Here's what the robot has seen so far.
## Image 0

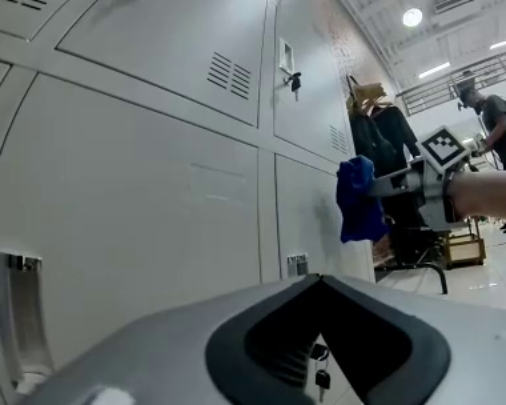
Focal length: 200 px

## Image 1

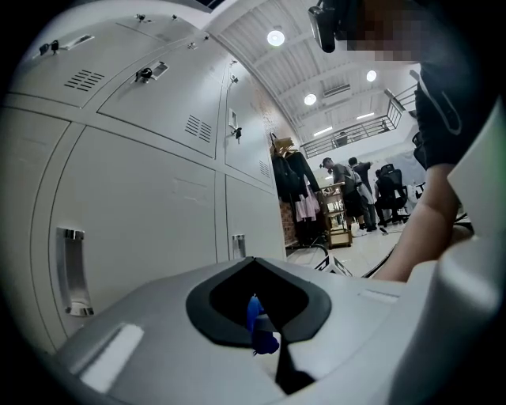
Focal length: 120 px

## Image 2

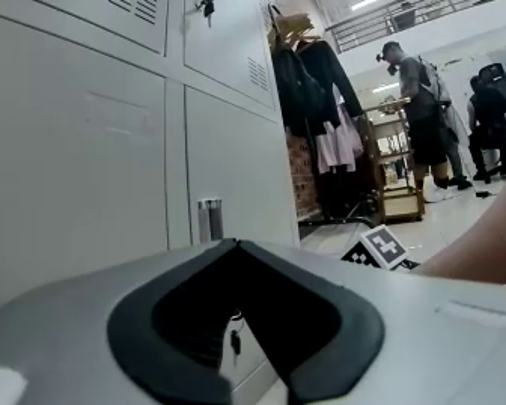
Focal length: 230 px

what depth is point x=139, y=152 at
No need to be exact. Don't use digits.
twenty-one centimetres
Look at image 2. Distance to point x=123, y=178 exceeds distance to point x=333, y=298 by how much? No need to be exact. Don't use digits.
fifteen centimetres
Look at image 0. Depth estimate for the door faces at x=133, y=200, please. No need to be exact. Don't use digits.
eighteen centimetres
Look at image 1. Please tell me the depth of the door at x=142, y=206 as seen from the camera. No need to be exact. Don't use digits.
fourteen centimetres
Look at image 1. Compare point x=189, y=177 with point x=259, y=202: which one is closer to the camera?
point x=189, y=177
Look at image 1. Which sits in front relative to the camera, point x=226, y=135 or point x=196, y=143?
point x=196, y=143
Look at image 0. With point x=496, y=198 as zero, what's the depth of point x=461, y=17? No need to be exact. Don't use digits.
one hundred forty-three centimetres
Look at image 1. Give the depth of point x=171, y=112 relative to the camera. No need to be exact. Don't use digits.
twenty-one centimetres
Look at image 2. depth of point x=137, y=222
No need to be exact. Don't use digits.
twenty-one centimetres
